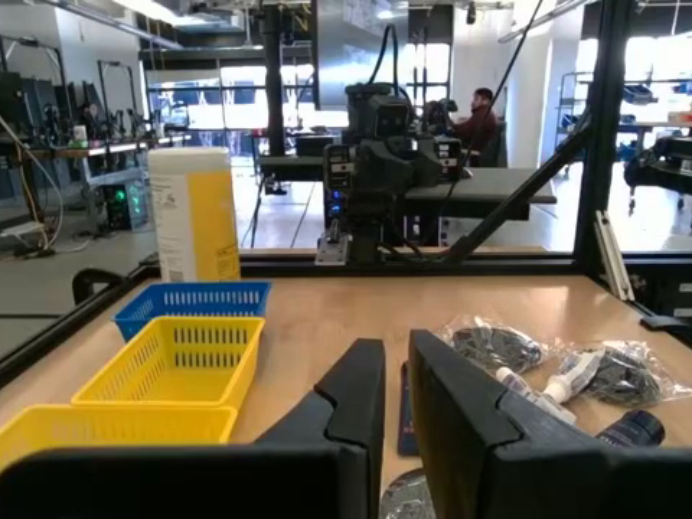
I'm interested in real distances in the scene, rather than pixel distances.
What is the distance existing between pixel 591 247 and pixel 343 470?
2.534ft

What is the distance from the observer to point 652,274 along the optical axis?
0.720 m

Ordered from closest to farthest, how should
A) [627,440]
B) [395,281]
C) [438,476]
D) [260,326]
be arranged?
[438,476] < [627,440] < [260,326] < [395,281]

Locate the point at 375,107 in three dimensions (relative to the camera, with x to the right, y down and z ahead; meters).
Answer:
(0.036, -0.186, 0.572)

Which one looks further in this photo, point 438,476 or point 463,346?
point 463,346

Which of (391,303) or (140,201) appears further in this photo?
(140,201)

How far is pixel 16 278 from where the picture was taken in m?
3.069

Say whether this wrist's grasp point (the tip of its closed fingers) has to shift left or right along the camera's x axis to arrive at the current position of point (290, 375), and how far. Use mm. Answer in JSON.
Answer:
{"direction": "left", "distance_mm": 66}

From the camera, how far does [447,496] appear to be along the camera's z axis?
7.6cm

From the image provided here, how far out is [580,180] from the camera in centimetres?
71.2

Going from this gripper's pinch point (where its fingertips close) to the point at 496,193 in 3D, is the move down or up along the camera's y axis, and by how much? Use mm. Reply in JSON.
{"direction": "up", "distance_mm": 168}

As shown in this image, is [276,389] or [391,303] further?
[391,303]

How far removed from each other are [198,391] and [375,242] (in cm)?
40.0

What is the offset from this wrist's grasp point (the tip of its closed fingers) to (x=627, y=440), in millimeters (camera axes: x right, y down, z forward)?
(181, 103, 202)

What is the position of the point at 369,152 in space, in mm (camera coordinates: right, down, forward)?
(27, -123, 536)

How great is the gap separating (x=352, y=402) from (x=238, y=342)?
400mm

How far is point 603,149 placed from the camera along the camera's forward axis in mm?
678

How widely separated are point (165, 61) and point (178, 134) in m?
0.692

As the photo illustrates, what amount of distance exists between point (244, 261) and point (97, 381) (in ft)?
1.455

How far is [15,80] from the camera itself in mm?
3449

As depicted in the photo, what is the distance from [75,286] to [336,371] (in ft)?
2.373

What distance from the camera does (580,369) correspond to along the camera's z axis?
428 millimetres

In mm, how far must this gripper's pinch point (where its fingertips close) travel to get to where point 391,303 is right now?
529

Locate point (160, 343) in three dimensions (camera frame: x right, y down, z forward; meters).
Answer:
(-0.179, 0.081, 0.449)

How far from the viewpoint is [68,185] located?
3.975 metres

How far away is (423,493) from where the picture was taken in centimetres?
29.9

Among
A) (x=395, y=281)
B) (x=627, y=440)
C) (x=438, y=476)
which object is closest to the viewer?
(x=438, y=476)
